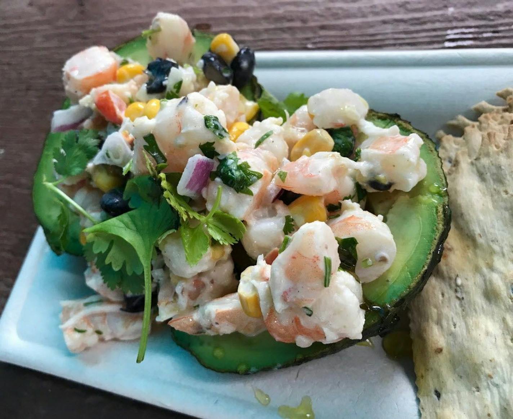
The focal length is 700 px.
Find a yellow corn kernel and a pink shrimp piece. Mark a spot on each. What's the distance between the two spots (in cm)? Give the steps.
Yellow corn kernel: pixel (249, 294), depth: about 19.8 cm
Pink shrimp piece: pixel (88, 71), depth: about 25.7 cm
Gap in the image plane: about 9.5 cm
Depth gap = 25.7 - 19.8 = 5.9 cm
Distance = sqrt(gap in the image plane^2 + depth gap^2) = sqrt(9.5^2 + 5.9^2) = 11.2 cm
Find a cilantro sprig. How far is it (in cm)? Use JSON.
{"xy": [201, 223], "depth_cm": 20.7}
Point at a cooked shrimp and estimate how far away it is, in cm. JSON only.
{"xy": [219, 318], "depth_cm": 20.8}
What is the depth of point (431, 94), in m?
0.259
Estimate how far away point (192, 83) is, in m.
0.247
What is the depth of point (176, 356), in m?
0.234
